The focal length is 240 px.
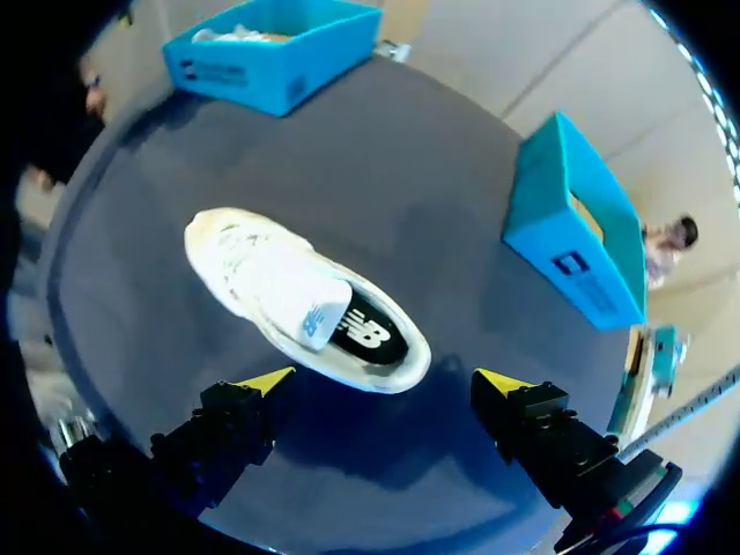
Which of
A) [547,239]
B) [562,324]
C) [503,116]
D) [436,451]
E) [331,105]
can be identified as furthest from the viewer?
[503,116]

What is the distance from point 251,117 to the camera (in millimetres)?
285

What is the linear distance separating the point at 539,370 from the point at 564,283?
0.532 ft

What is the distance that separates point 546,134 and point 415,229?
341 mm

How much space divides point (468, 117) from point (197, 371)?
643 mm

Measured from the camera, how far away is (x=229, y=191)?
0.859ft

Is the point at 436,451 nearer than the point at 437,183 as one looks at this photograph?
Yes

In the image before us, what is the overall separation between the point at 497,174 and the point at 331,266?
1.240ft

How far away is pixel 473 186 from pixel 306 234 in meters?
0.275

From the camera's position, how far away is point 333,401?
25.7cm

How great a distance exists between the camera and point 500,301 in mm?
339

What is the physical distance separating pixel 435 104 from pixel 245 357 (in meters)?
0.539

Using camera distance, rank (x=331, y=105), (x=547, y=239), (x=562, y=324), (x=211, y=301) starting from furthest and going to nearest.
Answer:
(x=562, y=324) > (x=331, y=105) > (x=547, y=239) > (x=211, y=301)

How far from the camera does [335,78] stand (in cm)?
34.1

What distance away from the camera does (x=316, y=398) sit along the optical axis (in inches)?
9.96

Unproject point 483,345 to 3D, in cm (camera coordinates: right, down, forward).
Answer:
(13.9, 8.7, 32.0)

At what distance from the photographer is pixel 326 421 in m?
0.251

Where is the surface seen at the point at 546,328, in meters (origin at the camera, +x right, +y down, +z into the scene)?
(0.284, 0.079, 0.360)

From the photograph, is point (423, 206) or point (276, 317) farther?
point (423, 206)

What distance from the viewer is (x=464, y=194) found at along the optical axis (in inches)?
13.98

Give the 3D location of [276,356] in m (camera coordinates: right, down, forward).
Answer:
(-0.125, 0.083, 0.250)

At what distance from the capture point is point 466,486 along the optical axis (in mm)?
277

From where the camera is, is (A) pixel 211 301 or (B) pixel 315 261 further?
(A) pixel 211 301
